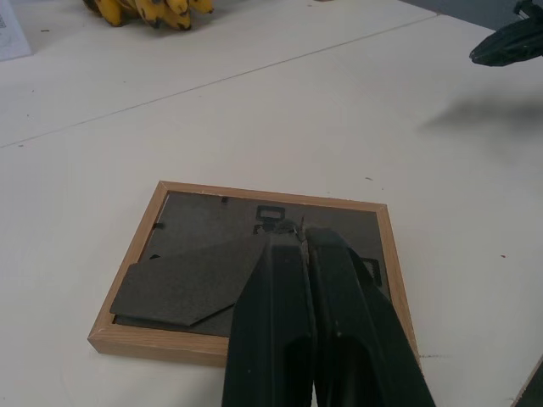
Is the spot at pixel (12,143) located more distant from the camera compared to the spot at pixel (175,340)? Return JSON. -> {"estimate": true}
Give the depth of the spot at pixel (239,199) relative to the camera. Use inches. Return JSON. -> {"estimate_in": 8}
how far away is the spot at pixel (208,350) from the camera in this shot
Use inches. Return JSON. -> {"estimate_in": 6}
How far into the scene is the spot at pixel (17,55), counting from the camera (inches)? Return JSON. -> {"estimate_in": 16}
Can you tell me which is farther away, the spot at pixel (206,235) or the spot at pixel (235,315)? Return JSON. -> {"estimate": "spot at pixel (206,235)"}
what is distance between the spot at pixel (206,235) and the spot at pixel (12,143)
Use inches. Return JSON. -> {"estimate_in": 9}
